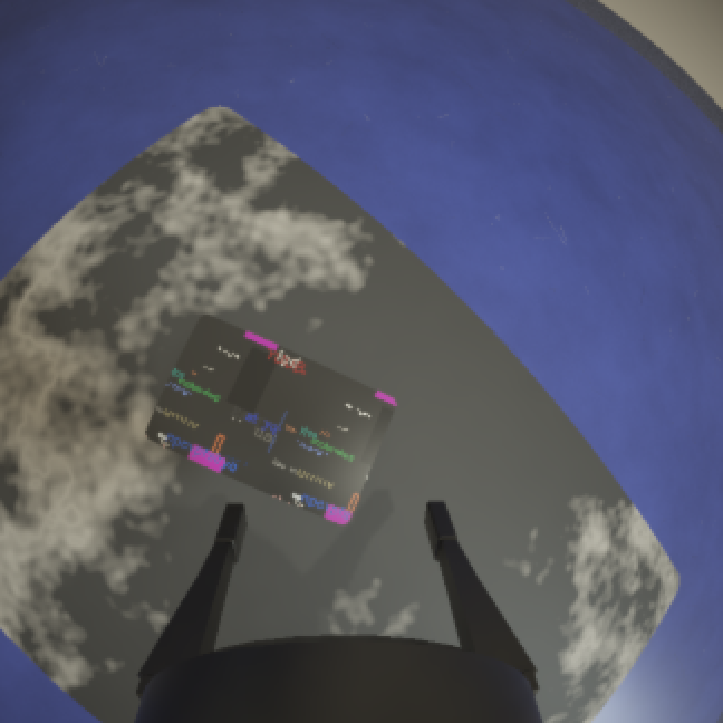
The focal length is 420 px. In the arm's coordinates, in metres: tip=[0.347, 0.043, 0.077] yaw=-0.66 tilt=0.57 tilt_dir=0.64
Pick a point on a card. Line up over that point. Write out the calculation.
Card: pixel (271, 418)
Where the gripper would land: (325, 507)
Gap right in the picture ≈ -0.020 m
Gap up in the picture ≈ 0.034 m
Picture right, in the arm's axes = (cos(yaw), sin(yaw)) = (cos(-0.66), sin(-0.66)) = (0.790, -0.613)
Picture up, in the arm's axes = (-sin(yaw), cos(yaw)) = (0.613, 0.790)
Move = gap right × picture right + gap up × picture up = -0.020 × (0.790, -0.613) + 0.034 × (0.613, 0.790) = (0.005, 0.039) m
Target = tip + move = (0.347, 0.043) + (0.005, 0.039) = (0.352, 0.082) m
Length of the move = √(0.005² + 0.039²) = 0.039 m
Lined up before moving (within 0.02 m)? 0.039 ≥ 0.02, so no
